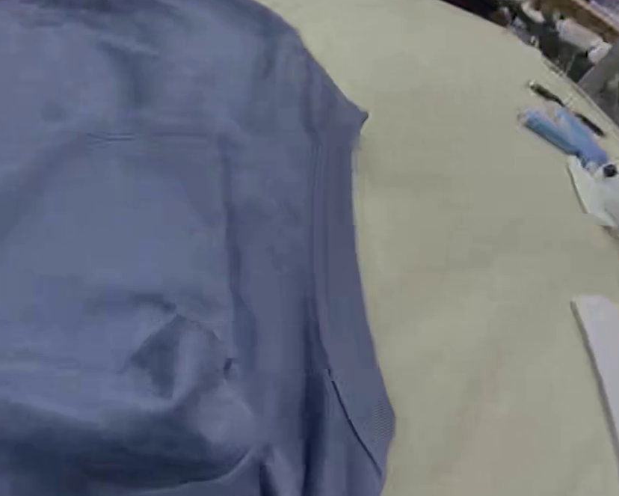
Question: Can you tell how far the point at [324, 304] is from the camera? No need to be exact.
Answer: 6 inches

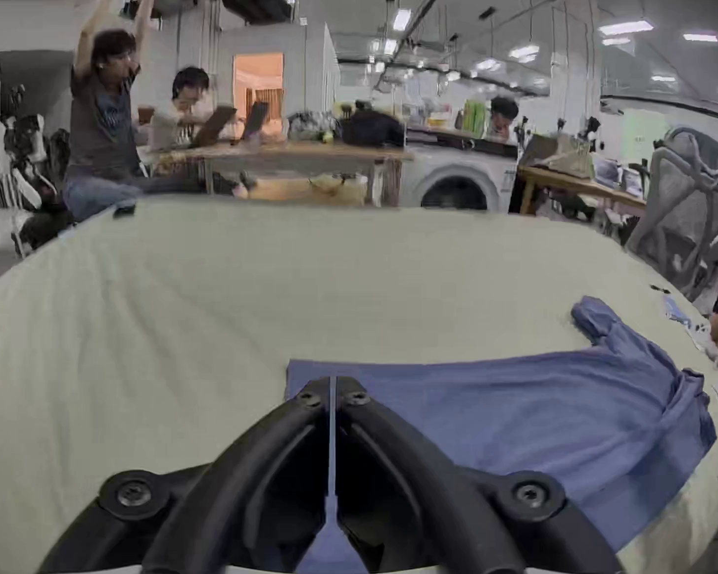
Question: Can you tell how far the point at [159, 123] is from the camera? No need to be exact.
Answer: 41 inches

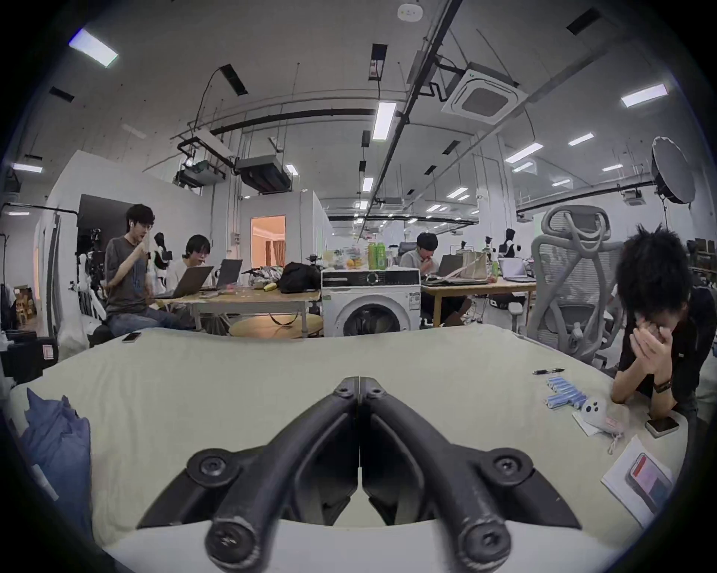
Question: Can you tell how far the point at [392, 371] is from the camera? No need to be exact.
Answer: 23 inches

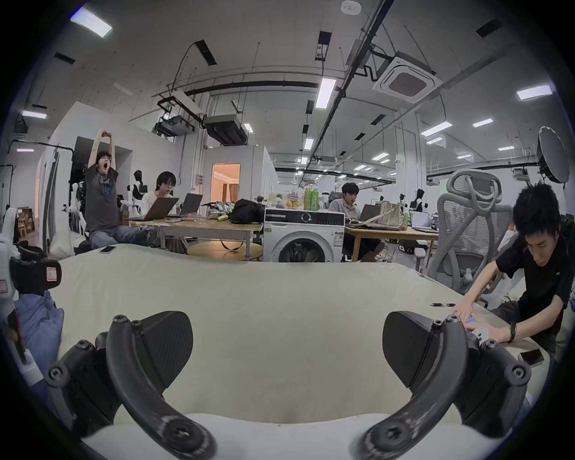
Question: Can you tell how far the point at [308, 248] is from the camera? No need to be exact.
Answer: 49 inches

